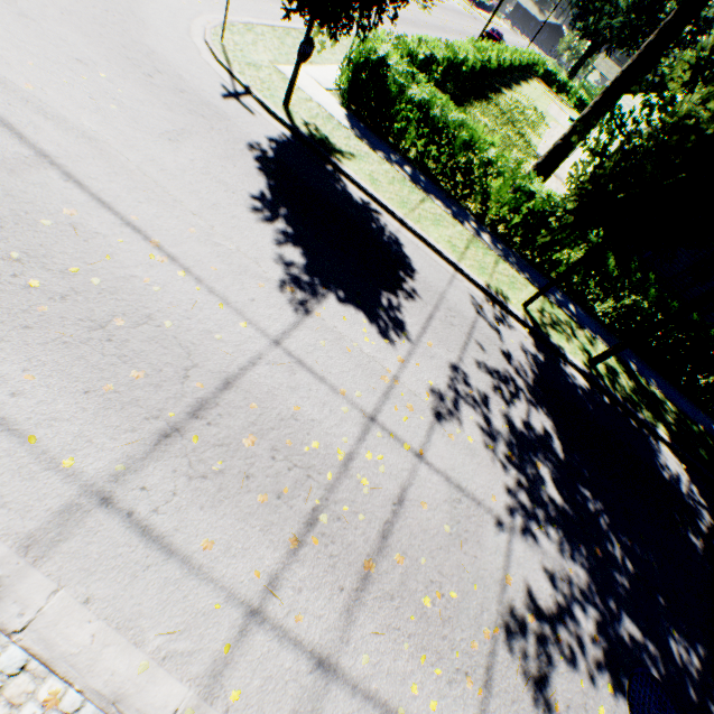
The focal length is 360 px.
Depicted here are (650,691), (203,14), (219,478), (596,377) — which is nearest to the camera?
(219,478)

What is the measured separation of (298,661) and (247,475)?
5.91 feet

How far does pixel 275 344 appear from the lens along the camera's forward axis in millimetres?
5178

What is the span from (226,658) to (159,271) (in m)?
4.49

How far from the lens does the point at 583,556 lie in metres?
5.80

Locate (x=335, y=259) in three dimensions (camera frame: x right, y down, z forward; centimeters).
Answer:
(-41, -188, 692)

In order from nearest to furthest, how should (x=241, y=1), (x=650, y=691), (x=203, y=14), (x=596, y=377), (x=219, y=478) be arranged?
(x=219, y=478) → (x=650, y=691) → (x=596, y=377) → (x=203, y=14) → (x=241, y=1)

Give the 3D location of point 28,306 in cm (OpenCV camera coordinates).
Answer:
(-358, -55, 392)

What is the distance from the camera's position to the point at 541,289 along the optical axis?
8.95 meters

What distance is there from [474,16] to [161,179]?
75133 millimetres

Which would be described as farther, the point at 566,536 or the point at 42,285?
the point at 566,536

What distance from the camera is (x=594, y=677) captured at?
15.5 ft

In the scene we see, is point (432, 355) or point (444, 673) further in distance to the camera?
point (432, 355)

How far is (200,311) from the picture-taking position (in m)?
4.89

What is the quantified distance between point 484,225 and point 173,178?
29.0 ft

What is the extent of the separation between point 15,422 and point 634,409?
12.0 m

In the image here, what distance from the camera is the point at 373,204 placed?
29.0 ft

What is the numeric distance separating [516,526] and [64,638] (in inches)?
214

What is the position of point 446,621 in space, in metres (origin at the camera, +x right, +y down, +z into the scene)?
(1.05, 3.11, 4.22)

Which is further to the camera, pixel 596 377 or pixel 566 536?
pixel 596 377

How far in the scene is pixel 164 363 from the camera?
428 centimetres

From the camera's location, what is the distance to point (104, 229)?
4.88 m

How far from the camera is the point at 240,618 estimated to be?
3.33 meters
